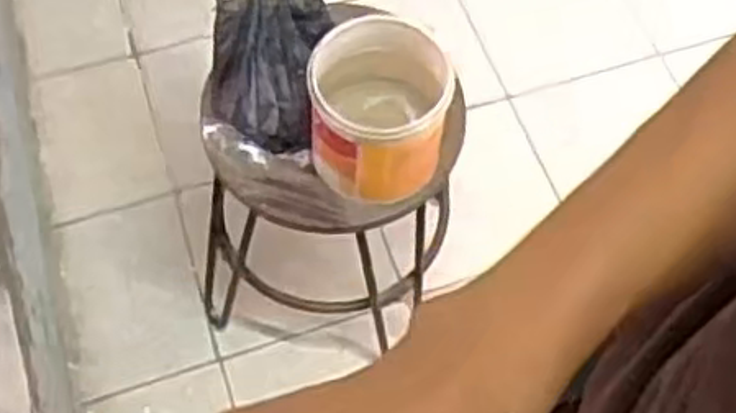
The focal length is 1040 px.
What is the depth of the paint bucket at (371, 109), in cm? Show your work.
Endpoints: (382, 14), (382, 206)
Actual size ≈ 21.8 cm
Size in pixels = 206 − 14 = 192 px
Distance = focal length × actual size ÷ size in pixels = 1040 × 21.8 ÷ 192 = 118.1 cm
